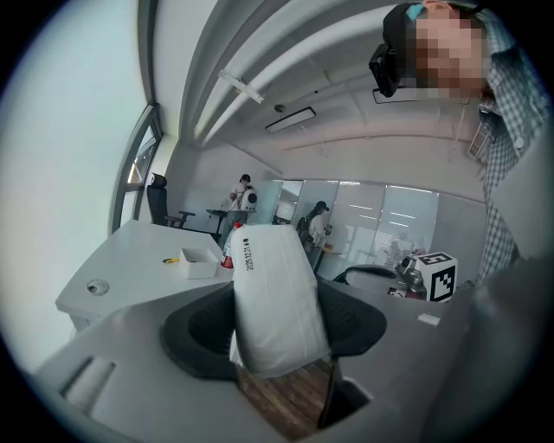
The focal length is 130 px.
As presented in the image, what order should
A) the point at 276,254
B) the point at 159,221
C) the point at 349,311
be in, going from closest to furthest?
the point at 349,311 < the point at 276,254 < the point at 159,221

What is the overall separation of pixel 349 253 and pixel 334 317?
2.960 m

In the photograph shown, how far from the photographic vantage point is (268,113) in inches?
97.10

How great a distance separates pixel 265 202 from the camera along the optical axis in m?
4.206

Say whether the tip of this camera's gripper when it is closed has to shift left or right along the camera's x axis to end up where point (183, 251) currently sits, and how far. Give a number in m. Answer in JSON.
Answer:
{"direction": "left", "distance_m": 0.385}

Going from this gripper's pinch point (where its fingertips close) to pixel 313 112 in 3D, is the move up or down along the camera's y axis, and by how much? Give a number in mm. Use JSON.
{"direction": "up", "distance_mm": 1767}

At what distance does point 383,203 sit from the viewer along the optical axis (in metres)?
2.203

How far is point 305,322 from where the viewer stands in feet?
0.222

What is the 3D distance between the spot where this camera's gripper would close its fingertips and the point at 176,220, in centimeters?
157.2

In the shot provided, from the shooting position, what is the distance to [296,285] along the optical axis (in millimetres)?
79

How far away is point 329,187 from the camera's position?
3178 mm

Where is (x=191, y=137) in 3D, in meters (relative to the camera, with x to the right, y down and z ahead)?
(-1.569, -1.532, 1.936)

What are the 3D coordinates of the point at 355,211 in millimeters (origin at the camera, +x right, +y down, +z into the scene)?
(1728, -176, 2612)

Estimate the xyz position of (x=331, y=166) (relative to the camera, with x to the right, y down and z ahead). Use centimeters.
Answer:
(144.6, -138.6, 312.4)

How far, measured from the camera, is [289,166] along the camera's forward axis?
165.98 inches

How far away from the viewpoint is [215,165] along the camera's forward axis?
2991 millimetres

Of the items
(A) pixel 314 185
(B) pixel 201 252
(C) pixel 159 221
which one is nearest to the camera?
(B) pixel 201 252

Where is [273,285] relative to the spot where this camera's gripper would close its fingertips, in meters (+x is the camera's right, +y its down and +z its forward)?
(-0.010, -0.011, -0.031)

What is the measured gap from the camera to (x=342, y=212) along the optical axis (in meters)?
2.820

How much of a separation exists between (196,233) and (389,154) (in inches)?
140.83

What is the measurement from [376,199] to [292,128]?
8.671 feet

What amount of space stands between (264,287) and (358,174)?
3337 millimetres

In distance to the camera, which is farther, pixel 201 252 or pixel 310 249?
pixel 310 249

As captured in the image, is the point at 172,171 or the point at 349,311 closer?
the point at 349,311

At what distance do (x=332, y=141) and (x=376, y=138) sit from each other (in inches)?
45.19

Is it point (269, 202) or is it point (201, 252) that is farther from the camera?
point (269, 202)

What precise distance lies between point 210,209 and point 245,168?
1503 millimetres
